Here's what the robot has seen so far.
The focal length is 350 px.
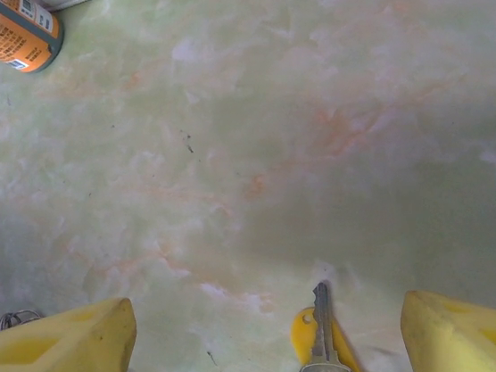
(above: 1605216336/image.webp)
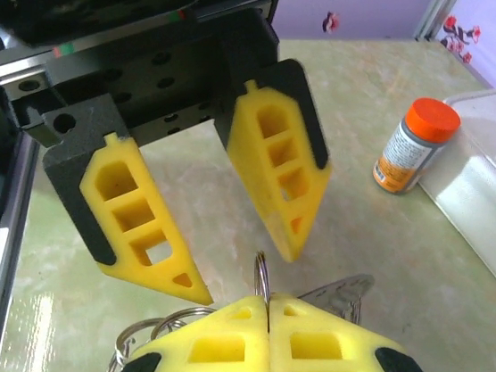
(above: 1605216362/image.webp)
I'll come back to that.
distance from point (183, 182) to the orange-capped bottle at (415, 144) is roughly 25.2 cm
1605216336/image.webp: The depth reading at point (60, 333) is 7.4 cm.
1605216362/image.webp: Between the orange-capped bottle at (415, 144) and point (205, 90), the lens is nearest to point (205, 90).
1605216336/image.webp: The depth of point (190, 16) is 22.7 cm.
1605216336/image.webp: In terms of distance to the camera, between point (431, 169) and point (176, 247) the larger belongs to point (176, 247).
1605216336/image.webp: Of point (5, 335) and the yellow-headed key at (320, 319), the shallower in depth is point (5, 335).
